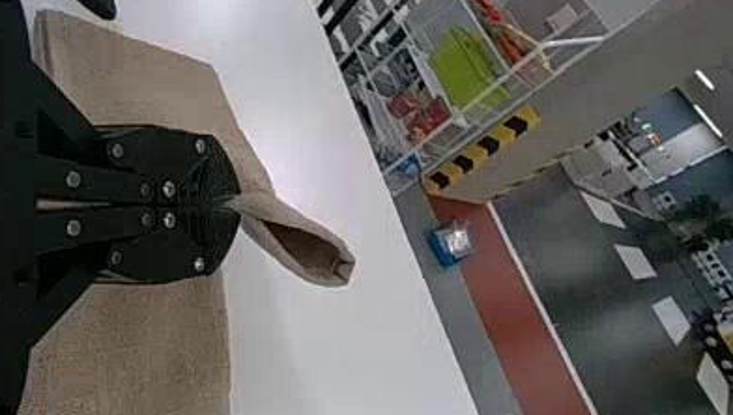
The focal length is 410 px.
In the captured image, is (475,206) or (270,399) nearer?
(270,399)

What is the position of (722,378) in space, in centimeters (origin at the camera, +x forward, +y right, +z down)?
(623.0, 559.5, 268.7)

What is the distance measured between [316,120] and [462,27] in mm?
1403

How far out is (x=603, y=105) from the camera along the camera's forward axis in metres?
2.336

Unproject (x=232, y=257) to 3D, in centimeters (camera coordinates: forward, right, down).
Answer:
(43.4, -14.1, 5.2)

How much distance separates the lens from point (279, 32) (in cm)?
73.5

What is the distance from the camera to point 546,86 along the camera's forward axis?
6.926 ft

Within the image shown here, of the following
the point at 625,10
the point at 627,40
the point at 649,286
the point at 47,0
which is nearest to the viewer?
the point at 47,0

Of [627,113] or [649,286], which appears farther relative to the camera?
[649,286]

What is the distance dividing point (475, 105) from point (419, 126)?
1.007 ft

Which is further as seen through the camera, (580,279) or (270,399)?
(580,279)

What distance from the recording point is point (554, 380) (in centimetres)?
263.9

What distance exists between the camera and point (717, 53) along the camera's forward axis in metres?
2.201

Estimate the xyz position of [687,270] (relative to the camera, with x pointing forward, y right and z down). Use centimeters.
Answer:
(960.6, 779.9, 152.3)

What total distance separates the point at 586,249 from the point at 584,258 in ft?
1.104

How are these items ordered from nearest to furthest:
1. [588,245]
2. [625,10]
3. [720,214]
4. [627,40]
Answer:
1. [625,10]
2. [627,40]
3. [588,245]
4. [720,214]

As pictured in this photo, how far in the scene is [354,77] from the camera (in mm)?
2498

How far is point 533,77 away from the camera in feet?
5.508

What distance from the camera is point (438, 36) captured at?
2.000 m

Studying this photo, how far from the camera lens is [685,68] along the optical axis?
225.1cm

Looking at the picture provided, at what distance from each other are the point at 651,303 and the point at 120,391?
6.989 m

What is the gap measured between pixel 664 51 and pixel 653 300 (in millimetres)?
5204

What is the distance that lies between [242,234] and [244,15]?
1.410ft
